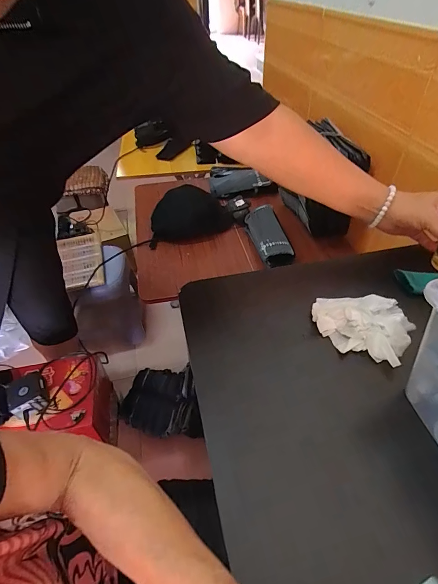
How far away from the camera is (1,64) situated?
0.377m

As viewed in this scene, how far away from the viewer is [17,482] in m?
0.248

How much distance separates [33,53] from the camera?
1.189ft

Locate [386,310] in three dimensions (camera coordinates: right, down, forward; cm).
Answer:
(21.6, 2.4, 43.0)

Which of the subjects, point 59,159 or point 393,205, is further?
point 59,159

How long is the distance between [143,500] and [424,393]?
28.5 centimetres

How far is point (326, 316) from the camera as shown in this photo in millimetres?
429

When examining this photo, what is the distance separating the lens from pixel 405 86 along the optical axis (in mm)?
1417

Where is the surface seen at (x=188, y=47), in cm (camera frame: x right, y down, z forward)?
(-3.8, -30.4, 41.4)

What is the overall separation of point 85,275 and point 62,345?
266 millimetres

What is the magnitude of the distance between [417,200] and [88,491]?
0.526m

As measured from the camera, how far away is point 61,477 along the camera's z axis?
281 mm

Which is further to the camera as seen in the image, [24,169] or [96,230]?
[96,230]

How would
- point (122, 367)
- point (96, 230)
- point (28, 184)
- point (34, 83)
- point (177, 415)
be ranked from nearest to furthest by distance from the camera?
1. point (34, 83)
2. point (28, 184)
3. point (177, 415)
4. point (122, 367)
5. point (96, 230)

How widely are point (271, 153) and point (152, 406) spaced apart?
0.939m

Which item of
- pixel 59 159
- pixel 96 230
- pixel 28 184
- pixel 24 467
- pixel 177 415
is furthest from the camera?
pixel 96 230

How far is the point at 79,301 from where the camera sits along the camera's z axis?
1.247 meters

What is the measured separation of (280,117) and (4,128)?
383mm

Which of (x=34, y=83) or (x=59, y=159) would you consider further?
(x=59, y=159)

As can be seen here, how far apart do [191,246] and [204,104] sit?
40.6 cm

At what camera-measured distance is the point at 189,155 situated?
1.545 metres

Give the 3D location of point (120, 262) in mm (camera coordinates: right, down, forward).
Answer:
(-355, -107, 1201)

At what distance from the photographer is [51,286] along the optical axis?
2.898 feet
